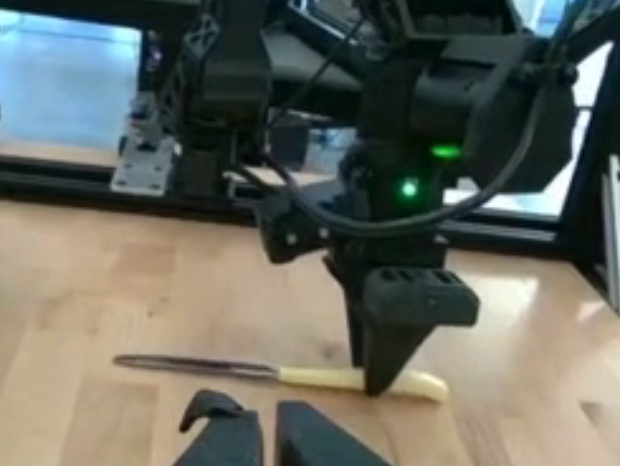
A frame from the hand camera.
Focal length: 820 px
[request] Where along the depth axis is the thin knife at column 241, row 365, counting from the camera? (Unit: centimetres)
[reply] The thin knife at column 241, row 365 sits about 53.3 centimeters away.
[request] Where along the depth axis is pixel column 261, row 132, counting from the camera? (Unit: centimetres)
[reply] Pixel column 261, row 132 sits about 77.7 centimeters away.
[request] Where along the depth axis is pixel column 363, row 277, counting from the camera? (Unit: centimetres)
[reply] Pixel column 363, row 277 sits about 46.7 centimeters away.
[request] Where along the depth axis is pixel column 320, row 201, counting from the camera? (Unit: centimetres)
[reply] Pixel column 320, row 201 sits about 49.1 centimeters away.
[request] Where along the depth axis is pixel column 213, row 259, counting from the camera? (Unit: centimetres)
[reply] Pixel column 213, row 259 sits about 68.6 centimeters away.
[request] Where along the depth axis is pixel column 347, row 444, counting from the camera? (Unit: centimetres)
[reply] Pixel column 347, row 444 sits about 9.0 centimeters away.
